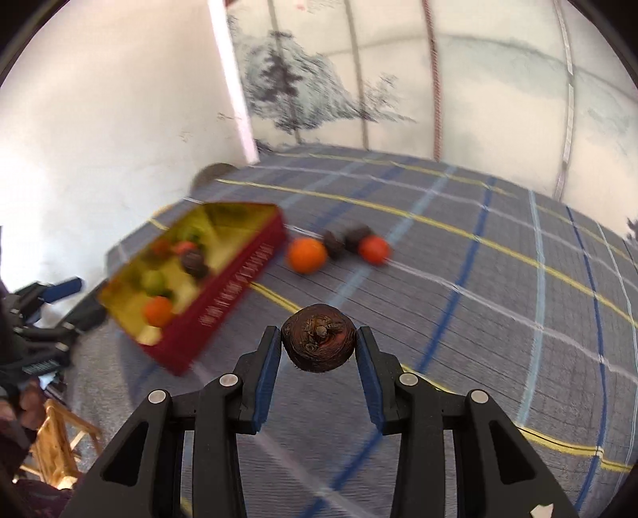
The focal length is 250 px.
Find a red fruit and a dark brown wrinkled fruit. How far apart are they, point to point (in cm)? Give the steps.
Red fruit: at (375, 250), depth ~ 26.0 cm
Dark brown wrinkled fruit: at (318, 337), depth ~ 11.0 cm
Offset across the image ~ 8.1 cm
Depth offset = 26.0 - 11.0 = 15.0 cm
Distance = sqrt(offset across the image**2 + depth offset**2) = sqrt(8.1**2 + 15.0**2) = 17.0 cm
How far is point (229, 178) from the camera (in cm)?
61.7
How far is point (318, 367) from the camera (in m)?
0.110
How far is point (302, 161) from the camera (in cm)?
61.0
